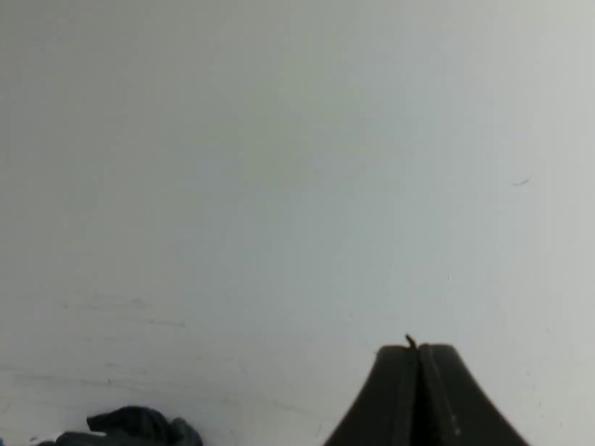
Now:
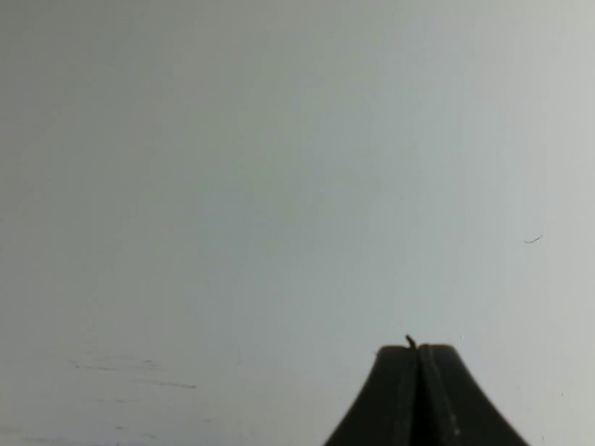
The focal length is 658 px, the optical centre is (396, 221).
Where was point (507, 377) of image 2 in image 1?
[494, 316]
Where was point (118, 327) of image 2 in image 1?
[105, 267]
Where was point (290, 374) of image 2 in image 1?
[279, 313]
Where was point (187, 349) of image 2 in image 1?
[175, 289]
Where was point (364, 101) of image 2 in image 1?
[351, 36]
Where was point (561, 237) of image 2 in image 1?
[551, 177]
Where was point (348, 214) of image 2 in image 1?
[336, 154]
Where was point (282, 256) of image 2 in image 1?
[270, 196]
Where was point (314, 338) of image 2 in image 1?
[302, 278]
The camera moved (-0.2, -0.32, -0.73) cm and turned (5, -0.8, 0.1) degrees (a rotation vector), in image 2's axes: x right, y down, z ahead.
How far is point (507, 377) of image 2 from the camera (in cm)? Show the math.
Same point in image 1: (494, 316)
Lens distortion: small
Corrected for the turn = (494, 316) rotated by (-5, 0.8, -0.1) degrees = (505, 376)
Disparity in x = 505 − 507 = -2 px, too small to triangulate
Estimated depth ≈ 78.1 cm
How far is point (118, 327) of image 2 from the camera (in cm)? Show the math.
Same point in image 1: (105, 267)
Lens distortion: small
Corrected for the turn = (105, 267) rotated by (-5, 0.8, -0.1) degrees = (113, 325)
Disparity in x = 113 − 118 = -5 px, too small to triangulate
Estimated depth ≈ 79.8 cm
